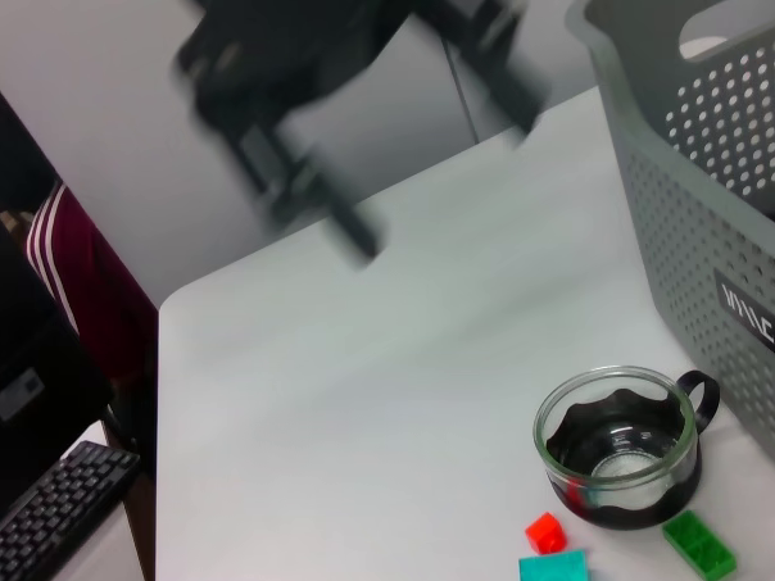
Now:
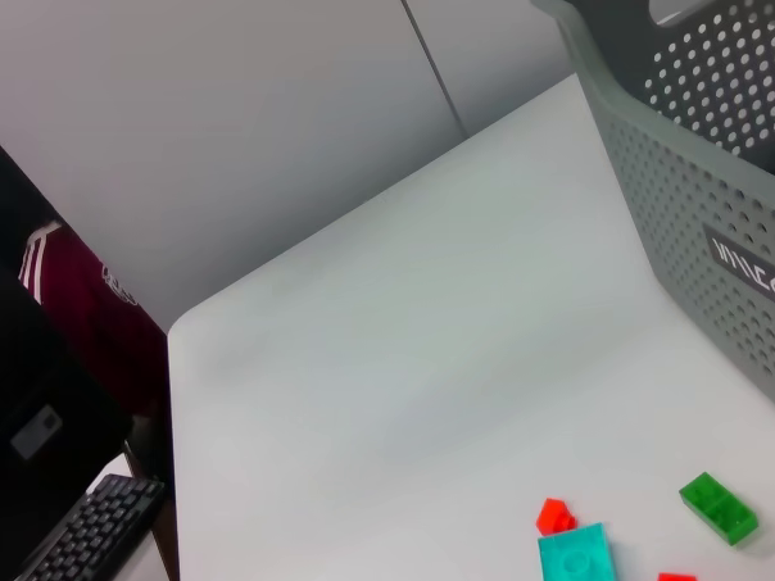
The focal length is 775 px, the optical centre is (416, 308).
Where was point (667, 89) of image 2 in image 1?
[687, 123]
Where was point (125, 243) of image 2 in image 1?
[124, 212]
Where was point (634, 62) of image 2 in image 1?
[659, 95]
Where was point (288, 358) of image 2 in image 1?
[280, 348]
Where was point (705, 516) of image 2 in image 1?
[684, 553]
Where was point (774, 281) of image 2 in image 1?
out of view
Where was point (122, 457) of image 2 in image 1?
[99, 424]
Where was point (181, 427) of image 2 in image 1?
[166, 407]
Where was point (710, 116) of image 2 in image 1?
[725, 154]
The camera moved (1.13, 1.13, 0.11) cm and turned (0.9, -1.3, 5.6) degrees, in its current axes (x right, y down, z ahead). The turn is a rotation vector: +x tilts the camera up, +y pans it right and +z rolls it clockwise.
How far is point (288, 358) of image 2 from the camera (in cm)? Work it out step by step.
In image 1: (280, 348)
Lens distortion: small
Without the rotation = (280, 348) rotated by (-0.9, 1.3, -5.6) degrees = (303, 372)
Shift in x = 303 - 288 = 15 px
Pixels from centre = 303 - 416 = -113 px
Depth = (focal length * move right - pixels from centre * move ahead) / shift = (775 * 1.13 - (-113) * 0.11) / 15 = (875.75 - (-12.43)) / 15 = 888.18 / 15 = 59.2 cm
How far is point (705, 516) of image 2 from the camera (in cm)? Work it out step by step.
In image 1: (684, 553)
Lens distortion: small
Without the rotation = (684, 553) rotated by (-0.9, 1.3, -5.6) degrees = (729, 540)
Shift in x = 729 - 705 = 24 px
Pixels from centre = 729 - 416 = 313 px
Depth = (focal length * move right - pixels from centre * move ahead) / shift = (775 * 1.13 - 313 * 0.11) / 24 = (875.75 - 34.43) / 24 = 841.32 / 24 = 35.1 cm
